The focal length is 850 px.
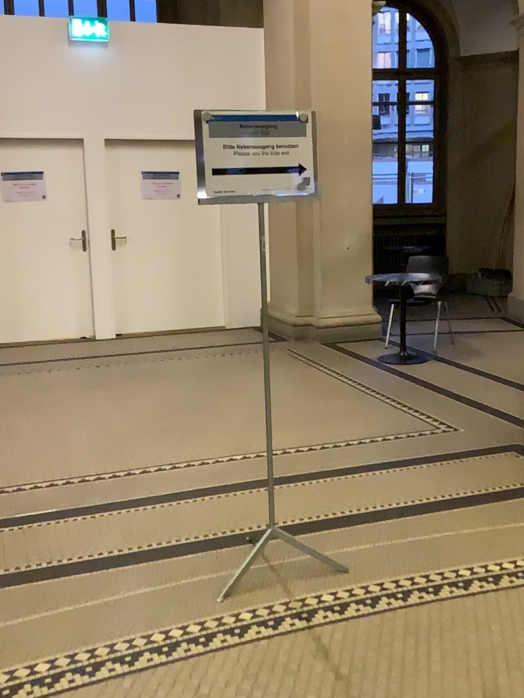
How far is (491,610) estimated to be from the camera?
2928 millimetres

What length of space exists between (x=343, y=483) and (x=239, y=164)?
1.83 metres

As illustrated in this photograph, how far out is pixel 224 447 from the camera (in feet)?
15.9

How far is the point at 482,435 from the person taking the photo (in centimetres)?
484

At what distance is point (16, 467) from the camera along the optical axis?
15.0ft

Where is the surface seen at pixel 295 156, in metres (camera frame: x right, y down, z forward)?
(0.12, -0.71, 3.08)

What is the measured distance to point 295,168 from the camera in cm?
310

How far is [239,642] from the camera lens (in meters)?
2.79

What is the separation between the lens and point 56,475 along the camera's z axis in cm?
445

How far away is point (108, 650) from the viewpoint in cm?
277

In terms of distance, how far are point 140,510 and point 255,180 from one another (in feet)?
5.59

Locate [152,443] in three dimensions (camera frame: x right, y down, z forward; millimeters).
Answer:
(-630, 541, 4931)

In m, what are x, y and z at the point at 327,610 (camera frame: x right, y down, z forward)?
(0.23, 0.91, 2.97)

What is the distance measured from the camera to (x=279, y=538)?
357cm
